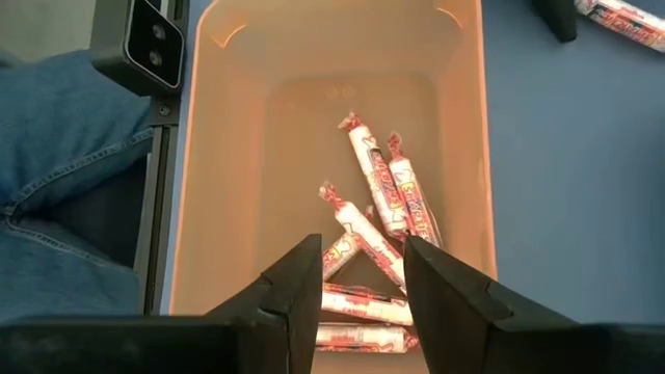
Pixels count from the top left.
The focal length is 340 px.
<question>Is the distance from the camera to the spot at x=210, y=214 greater than the distance to the spot at x=84, y=232?
[A] Yes [B] No</question>
<answer>[B]</answer>
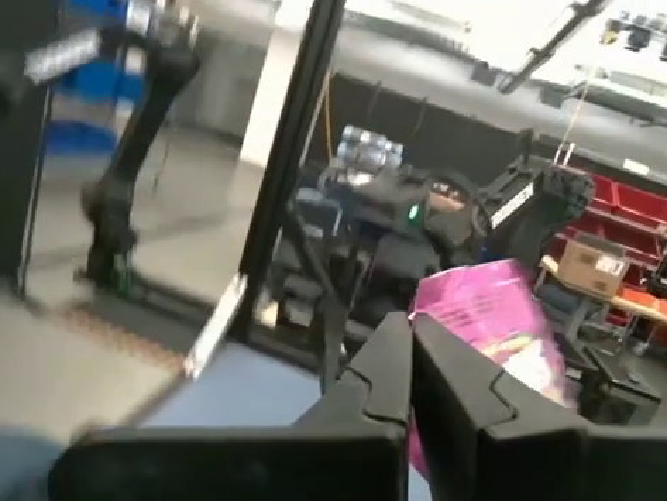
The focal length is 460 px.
<question>Is the distance from the camera to the spot at x=649, y=99 greater than the distance to the spot at x=570, y=459?
[A] Yes [B] No</question>
<answer>[A]</answer>
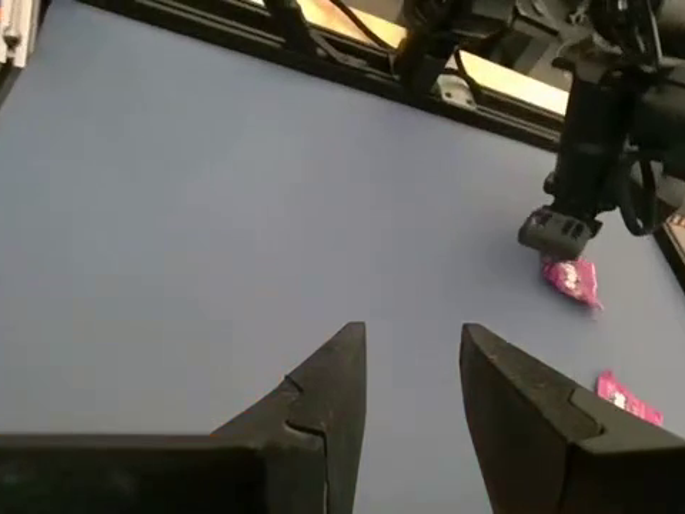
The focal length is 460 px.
<question>Is the distance from the camera to the spot at x=467, y=100 greater than the distance to the spot at x=151, y=320?
[A] No [B] Yes</question>
<answer>[B]</answer>
